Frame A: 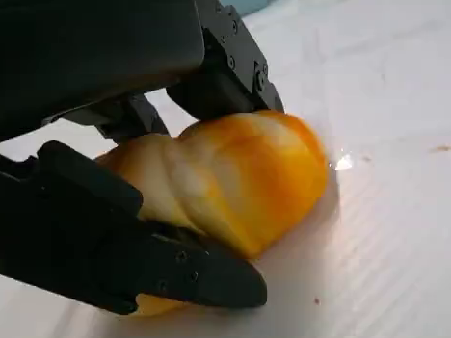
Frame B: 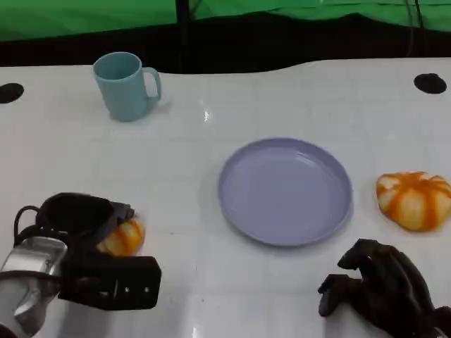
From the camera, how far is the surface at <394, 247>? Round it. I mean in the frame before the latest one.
12 cm.

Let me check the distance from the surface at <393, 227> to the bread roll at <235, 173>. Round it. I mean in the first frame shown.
6 cm.

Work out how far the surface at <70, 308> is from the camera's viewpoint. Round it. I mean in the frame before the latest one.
16 cm.

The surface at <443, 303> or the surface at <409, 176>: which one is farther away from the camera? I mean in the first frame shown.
The surface at <409, 176>.

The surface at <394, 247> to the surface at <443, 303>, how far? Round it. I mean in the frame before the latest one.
2 cm.

